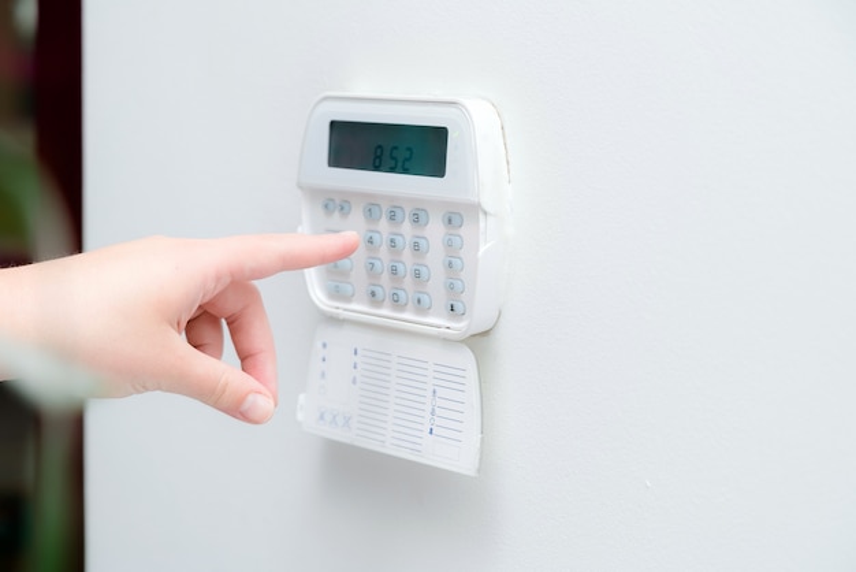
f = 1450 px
Set the gripper width for the white plastic housing: how wide is it?
125 mm

Give the depth of the plastic cover flap relative to the camera.
768 mm

